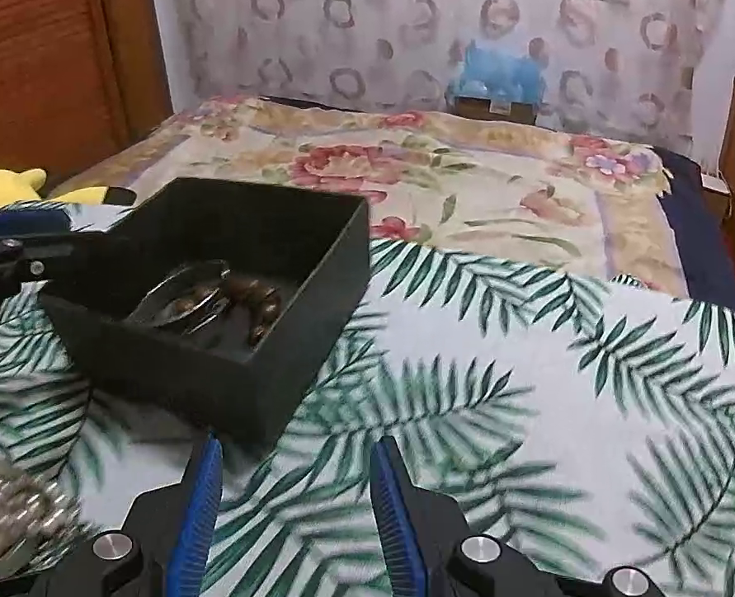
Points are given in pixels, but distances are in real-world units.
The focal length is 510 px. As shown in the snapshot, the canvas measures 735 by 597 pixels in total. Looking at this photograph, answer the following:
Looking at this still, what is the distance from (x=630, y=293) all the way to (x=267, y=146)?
1.116m

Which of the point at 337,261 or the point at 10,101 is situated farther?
the point at 10,101

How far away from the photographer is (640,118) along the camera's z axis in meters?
1.710

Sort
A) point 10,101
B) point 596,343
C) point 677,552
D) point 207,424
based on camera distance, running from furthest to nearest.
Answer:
point 10,101, point 596,343, point 207,424, point 677,552

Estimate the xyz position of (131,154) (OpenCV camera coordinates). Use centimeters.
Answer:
(-57.8, -37.0, 114.0)

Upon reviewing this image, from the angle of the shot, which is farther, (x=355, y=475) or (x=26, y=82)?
(x=26, y=82)

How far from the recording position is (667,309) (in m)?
0.278

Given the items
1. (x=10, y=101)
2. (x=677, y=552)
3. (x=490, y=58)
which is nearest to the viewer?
(x=677, y=552)

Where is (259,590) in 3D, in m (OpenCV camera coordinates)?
(-0.037, 0.106, 0.160)

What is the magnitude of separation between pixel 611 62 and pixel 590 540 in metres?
1.984

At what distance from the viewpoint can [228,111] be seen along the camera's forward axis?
138.0 centimetres

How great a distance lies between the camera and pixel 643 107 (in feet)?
5.530

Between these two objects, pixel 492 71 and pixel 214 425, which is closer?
pixel 214 425

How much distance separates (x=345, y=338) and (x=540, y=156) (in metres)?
1.085

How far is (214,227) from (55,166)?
42.54 inches

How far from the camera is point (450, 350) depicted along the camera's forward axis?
25.7cm

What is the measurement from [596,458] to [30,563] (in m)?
0.248

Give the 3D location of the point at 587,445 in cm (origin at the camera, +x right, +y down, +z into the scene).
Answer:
(10.1, 6.4, 20.8)

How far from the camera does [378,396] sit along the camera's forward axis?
23.5 centimetres

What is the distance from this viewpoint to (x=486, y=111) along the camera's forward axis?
173.8 centimetres

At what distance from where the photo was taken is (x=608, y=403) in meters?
0.226

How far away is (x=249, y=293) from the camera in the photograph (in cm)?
27.0

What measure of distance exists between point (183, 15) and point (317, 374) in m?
2.348
